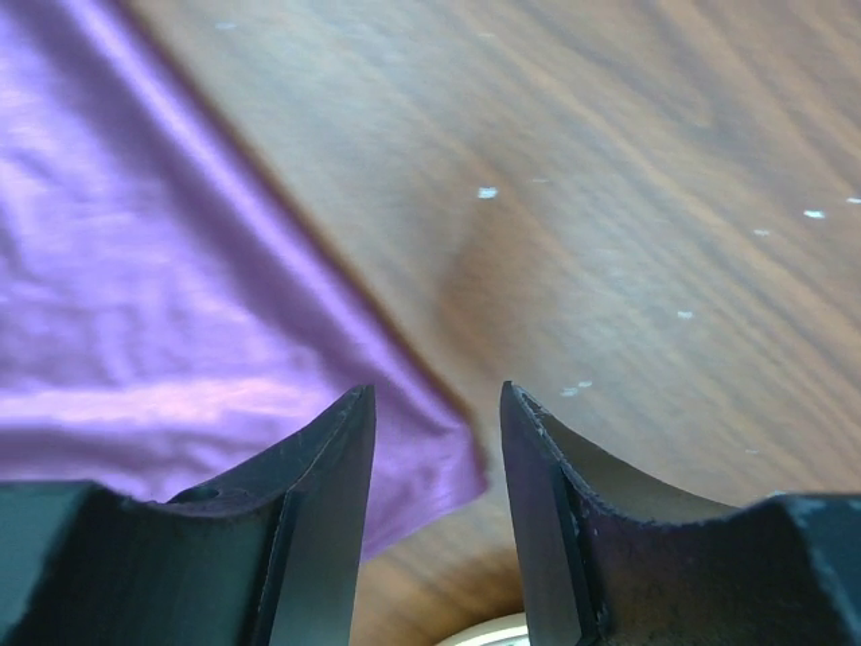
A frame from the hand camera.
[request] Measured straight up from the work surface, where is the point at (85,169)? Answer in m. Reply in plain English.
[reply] It's 0.000 meters up.
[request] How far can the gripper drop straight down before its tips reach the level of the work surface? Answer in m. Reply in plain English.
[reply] The drop is 0.060 meters.
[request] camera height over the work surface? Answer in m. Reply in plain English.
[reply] The camera is at 0.200 meters.
